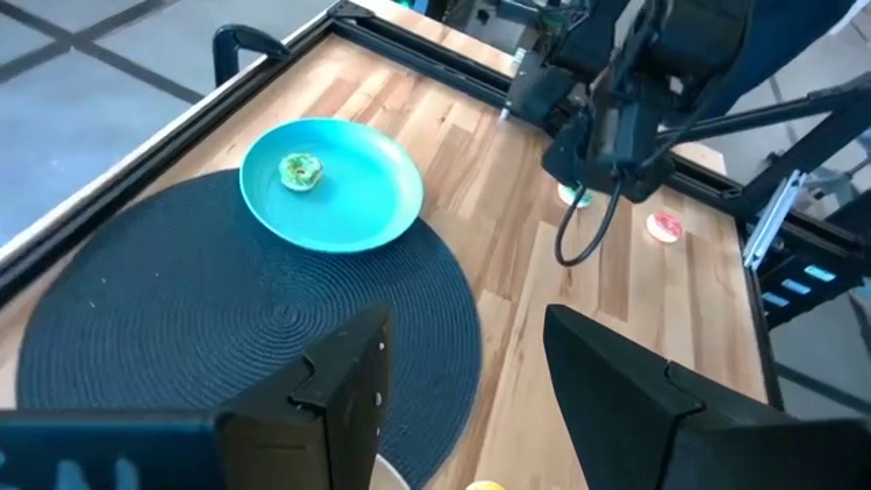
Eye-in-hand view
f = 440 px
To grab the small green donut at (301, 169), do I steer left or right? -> left
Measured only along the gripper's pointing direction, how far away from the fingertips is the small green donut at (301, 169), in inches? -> 16.3
